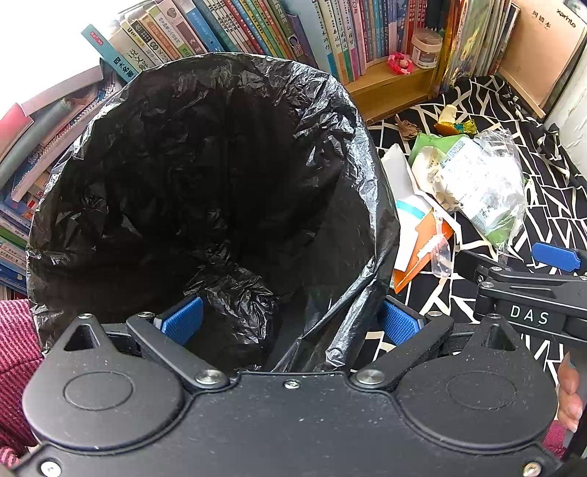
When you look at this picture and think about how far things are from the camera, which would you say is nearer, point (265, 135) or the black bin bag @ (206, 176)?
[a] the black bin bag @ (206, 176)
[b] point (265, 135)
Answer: [b] point (265, 135)
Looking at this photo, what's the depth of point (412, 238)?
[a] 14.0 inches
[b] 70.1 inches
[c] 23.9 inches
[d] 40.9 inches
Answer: [a] 14.0 inches
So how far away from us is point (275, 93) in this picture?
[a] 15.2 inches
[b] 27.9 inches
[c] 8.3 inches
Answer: [c] 8.3 inches
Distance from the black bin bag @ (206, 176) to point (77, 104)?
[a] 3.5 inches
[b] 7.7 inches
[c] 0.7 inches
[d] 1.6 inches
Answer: [b] 7.7 inches
